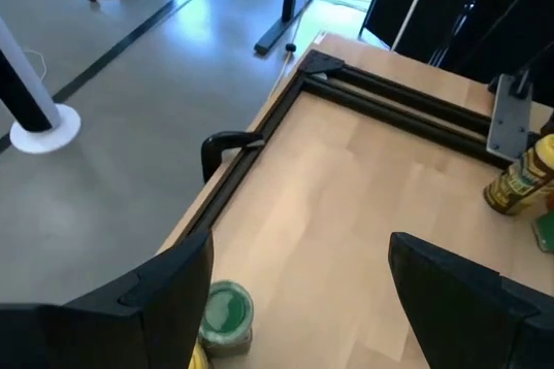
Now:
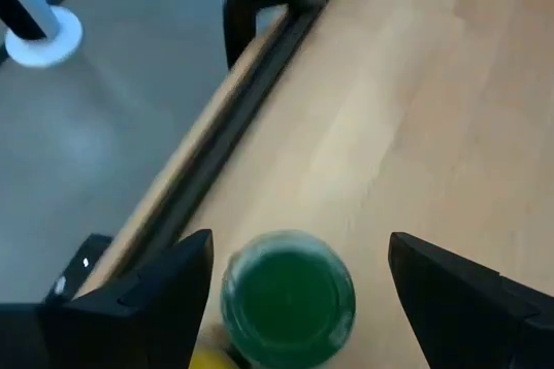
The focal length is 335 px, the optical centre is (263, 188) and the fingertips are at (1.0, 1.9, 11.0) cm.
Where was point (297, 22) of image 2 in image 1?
[248, 155]
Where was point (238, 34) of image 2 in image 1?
[211, 164]
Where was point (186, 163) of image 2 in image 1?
[180, 237]
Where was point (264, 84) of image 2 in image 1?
[227, 192]
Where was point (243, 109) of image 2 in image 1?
[213, 210]
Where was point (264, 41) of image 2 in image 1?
[228, 165]
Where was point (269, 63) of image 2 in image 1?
[231, 180]
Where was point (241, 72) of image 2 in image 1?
[214, 185]
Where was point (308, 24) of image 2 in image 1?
[256, 155]
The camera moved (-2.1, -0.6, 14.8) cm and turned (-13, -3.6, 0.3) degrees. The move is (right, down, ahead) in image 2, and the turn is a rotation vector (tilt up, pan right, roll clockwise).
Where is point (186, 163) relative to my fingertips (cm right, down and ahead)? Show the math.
In image 1: (180, 237)
Lens distortion: small, but there's too little parallax to triangulate reliably
Estimated depth ≈ 22.1 cm
Right of the camera = (x − centre x) × depth / focal length = (186 − 263) × 22.1 / 335 = -5.1 cm
Down from the camera = (y − centre y) × depth / focal length = (163 − 188) × 22.1 / 335 = -1.6 cm
Offset = (right, down, depth) − fingertips = (-5.1, -1.6, 22.1) − (1.0, 1.9, 11.0) = (-6.1, -3.5, 11.1) cm
If I closed now, would that point be between the fingertips? no
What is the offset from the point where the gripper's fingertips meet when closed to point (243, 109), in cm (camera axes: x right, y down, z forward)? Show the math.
In image 1: (213, 210)
Lens distortion: small
Without the rotation = (213, 210) rotated by (13, 3.6, -0.3) degrees = (234, 134)
Disparity in y = 134 − 109 = 25 px
Pixels from centre = 134 − 188 = -54 px
Depth = (focal length × move down − pixels from centre × move ahead) / disparity = (335 × (-0.6) − (-54) × 14.8) / 25 = (-201 − (-799.2)) / 25 = 598.2 / 25 = 23.9 cm
Right of the camera = (x − centre x) × depth / focal length = (243 − 263) × 23.9 / 335 = -1.4 cm
Down from the camera = (y − centre y) × depth / focal length = (109 − 188) × 23.9 / 335 = -5.6 cm
Offset = (right, down, depth) − fingertips = (-1.4, -5.6, 23.9) − (1.0, 1.9, 11.0) = (-2.4, -7.5, 12.9) cm
If I closed now, would that point be between the fingertips? no
